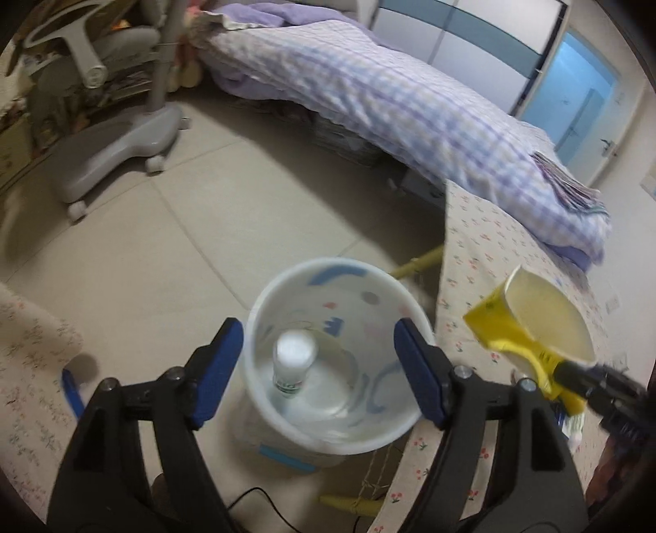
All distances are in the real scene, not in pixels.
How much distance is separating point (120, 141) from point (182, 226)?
16.42 inches

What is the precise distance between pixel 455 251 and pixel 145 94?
1.516 meters

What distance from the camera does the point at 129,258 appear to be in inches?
19.47

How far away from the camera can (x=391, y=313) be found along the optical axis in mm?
272

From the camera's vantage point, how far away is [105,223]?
522mm

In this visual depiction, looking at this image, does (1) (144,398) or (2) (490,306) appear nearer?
(1) (144,398)

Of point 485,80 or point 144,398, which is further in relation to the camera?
point 485,80

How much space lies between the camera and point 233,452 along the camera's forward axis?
34.0cm

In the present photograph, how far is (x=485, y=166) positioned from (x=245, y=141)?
2.618 ft

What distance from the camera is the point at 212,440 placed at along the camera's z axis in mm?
343

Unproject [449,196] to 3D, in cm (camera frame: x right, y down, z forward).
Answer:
(22.6, -10.7, 38.4)

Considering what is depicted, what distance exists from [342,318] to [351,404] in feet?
0.438

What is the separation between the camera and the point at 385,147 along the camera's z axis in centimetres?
57.2

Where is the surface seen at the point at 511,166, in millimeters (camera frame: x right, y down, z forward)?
(423, -200, 403)

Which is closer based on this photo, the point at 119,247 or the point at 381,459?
the point at 381,459

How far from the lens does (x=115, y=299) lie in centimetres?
43.1

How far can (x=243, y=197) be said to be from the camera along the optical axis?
0.688 m
